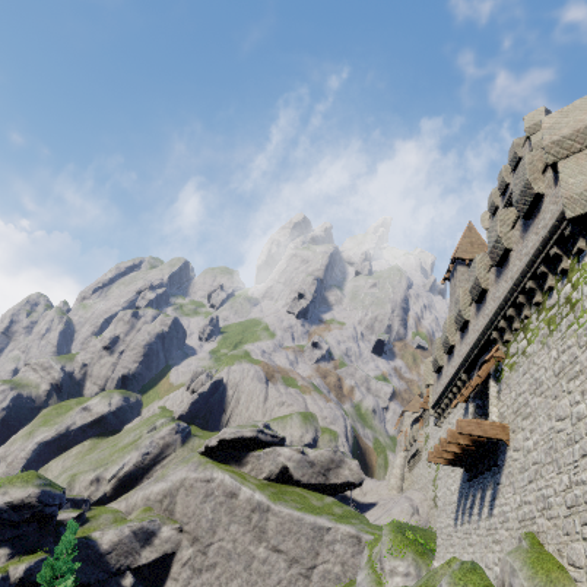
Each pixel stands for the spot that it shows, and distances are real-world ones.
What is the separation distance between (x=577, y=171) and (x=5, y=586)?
42231 millimetres

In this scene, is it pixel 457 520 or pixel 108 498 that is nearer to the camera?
pixel 457 520

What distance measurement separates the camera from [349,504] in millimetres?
60750

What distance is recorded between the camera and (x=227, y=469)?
2001 inches

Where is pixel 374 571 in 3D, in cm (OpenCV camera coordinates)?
(506, 1750, 2888)

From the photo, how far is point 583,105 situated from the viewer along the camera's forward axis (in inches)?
550

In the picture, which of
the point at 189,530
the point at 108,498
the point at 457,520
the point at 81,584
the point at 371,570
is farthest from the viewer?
the point at 108,498

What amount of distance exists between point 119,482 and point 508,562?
5295 centimetres

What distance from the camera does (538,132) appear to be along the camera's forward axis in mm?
31053

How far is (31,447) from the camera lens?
66.5 meters

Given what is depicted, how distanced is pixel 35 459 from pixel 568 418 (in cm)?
7385

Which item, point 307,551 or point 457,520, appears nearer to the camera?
point 457,520

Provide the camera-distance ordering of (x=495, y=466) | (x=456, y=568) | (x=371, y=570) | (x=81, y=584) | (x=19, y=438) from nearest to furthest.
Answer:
(x=456, y=568) → (x=495, y=466) → (x=371, y=570) → (x=81, y=584) → (x=19, y=438)

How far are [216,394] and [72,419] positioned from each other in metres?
22.8

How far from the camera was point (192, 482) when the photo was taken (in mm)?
48447

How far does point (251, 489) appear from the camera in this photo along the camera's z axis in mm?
46092

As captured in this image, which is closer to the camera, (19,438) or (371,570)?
(371,570)

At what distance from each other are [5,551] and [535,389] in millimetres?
38420

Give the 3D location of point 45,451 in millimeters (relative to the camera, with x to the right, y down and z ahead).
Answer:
(-37125, 23919, 68759)

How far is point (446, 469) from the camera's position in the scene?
26.2m

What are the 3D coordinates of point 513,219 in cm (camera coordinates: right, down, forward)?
(855, -282, 1845)

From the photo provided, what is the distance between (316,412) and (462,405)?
177 ft

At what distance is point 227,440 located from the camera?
52064 millimetres
